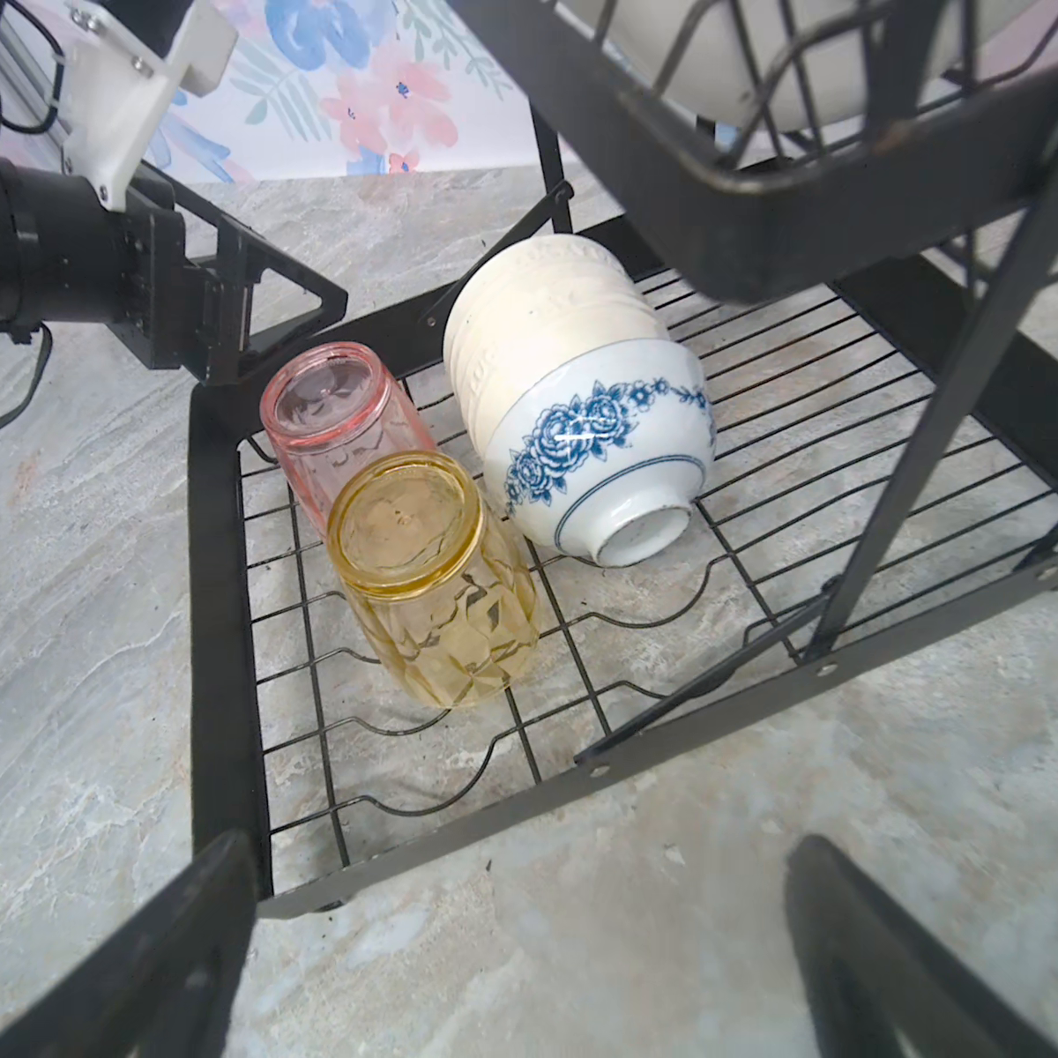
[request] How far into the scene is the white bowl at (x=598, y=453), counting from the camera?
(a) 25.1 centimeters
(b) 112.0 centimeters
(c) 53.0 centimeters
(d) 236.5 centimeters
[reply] a
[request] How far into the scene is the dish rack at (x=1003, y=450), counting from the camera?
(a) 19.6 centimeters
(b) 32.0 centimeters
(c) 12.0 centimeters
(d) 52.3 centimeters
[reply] b
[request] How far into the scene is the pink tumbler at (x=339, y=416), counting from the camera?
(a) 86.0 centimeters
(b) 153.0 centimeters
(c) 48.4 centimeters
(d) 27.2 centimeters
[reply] d
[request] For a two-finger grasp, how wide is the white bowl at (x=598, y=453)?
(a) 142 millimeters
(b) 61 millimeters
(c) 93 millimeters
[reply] c
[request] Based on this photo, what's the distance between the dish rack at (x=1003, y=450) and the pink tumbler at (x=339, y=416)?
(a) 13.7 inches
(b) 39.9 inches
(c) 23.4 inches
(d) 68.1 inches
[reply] a
